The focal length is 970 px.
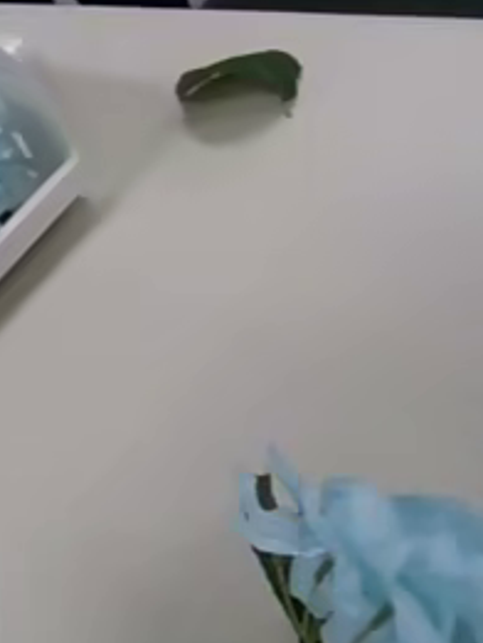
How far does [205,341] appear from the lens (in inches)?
22.29

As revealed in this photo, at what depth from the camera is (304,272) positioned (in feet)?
1.87

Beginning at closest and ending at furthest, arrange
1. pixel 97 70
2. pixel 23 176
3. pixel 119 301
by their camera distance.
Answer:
pixel 119 301
pixel 23 176
pixel 97 70

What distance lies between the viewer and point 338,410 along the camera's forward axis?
0.49m

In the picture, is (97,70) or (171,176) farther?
(97,70)

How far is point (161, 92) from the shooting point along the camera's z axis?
0.77 metres

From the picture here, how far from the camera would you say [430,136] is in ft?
1.98

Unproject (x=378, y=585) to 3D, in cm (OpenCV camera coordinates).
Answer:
(3.9, 7.6, 27.9)

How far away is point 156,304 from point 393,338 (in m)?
0.16

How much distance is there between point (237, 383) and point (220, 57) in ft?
1.07

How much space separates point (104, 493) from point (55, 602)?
0.07 meters

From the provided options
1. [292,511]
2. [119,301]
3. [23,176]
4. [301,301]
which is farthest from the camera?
[23,176]

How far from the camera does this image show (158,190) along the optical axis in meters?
0.69

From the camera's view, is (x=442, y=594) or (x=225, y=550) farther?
(x=225, y=550)

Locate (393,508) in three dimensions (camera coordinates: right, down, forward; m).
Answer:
(0.044, 0.056, 0.292)

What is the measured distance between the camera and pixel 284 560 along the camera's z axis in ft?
1.02

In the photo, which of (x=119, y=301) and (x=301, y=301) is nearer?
(x=301, y=301)

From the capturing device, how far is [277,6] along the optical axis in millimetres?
2256

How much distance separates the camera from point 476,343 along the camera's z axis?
1.600 feet

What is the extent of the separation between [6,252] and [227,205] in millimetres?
154

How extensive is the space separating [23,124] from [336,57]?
220 mm

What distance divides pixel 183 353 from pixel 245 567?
154mm

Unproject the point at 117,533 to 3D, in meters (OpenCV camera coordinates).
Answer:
(-0.065, 0.111, 0.497)
